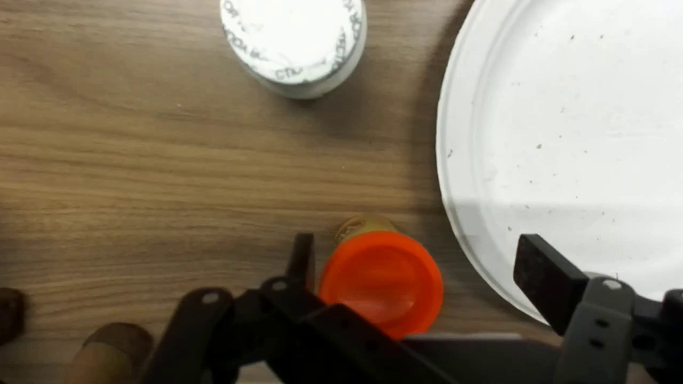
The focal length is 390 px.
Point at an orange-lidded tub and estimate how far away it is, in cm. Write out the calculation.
Location: (382, 282)
Opposite edges: (334, 249), (441, 305)
Size in the image = √((441 - 334)² + (305 - 249)²) = 121 px
Actual size ≈ 4.9 cm
Depth = focal length · actual size / size in the image = 390 · 4.9 / 121 = 15.8 cm
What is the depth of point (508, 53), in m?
0.187
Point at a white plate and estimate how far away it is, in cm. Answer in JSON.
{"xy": [576, 133], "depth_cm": 20.2}
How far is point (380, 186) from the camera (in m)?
0.204
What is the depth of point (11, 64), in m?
0.184
